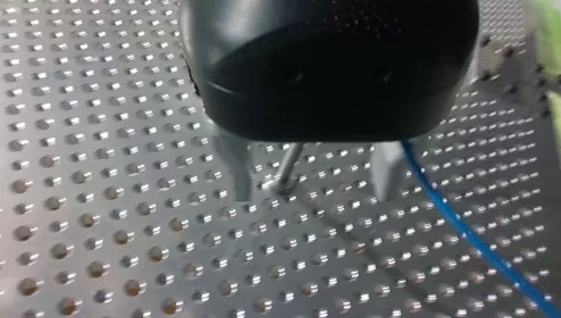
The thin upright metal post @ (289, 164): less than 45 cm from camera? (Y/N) Y
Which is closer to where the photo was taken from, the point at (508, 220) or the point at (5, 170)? The point at (5, 170)
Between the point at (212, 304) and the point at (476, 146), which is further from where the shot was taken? The point at (476, 146)
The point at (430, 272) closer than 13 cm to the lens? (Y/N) N
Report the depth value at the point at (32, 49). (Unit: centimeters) 27.1 cm
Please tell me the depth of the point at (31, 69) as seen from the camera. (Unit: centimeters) 26.0 cm
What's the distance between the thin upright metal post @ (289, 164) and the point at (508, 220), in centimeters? 17.8 cm
